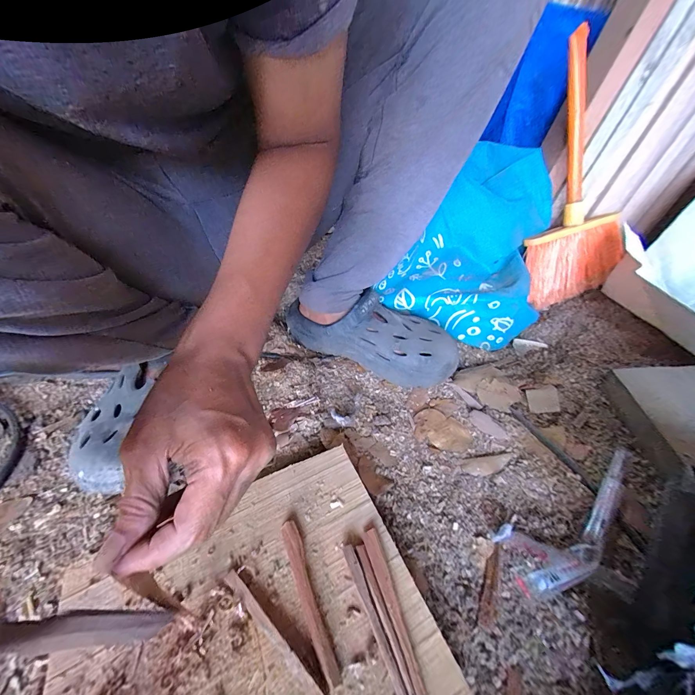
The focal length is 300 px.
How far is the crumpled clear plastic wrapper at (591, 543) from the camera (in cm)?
29.3
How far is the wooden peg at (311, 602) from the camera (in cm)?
23.2
